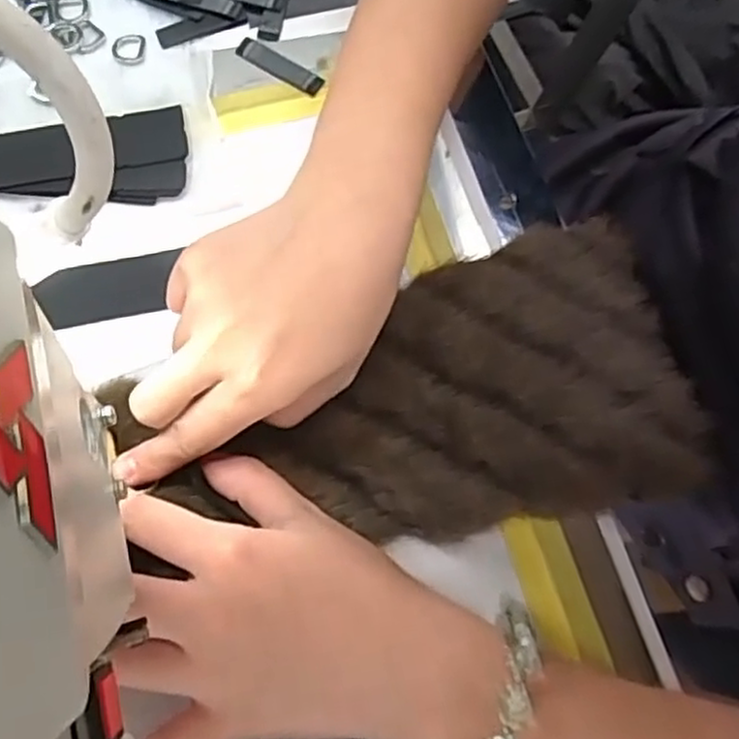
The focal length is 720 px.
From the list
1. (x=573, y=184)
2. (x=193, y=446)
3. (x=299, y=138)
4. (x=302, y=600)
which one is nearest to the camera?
(x=302, y=600)

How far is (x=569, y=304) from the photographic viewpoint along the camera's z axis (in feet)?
1.108

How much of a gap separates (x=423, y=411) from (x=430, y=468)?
2.4 cm

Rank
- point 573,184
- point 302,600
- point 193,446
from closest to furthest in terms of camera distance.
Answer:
point 302,600, point 193,446, point 573,184

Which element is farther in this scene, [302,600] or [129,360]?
[129,360]

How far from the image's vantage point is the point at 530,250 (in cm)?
34.6

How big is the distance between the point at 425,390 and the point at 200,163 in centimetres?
15.5

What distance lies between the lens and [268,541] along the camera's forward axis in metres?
0.269

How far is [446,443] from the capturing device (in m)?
0.322

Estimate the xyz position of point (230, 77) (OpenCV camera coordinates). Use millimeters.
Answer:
(-72, -154, 359)

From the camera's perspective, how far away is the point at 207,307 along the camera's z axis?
27.1 centimetres

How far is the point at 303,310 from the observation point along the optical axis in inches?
10.55

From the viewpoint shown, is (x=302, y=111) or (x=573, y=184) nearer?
(x=302, y=111)

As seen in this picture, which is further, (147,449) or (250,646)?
(147,449)

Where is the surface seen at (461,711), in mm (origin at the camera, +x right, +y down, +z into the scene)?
(27, 108, 261)

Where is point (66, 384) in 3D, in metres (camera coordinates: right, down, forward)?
(-0.090, 0.005, 0.208)

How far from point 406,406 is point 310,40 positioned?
0.666ft

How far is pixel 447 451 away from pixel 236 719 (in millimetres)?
128

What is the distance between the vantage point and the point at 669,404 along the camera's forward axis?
33.6 centimetres

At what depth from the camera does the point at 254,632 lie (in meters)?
0.259

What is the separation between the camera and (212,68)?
35.6 centimetres

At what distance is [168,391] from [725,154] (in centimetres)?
36.7

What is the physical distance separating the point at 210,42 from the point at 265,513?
0.245 metres
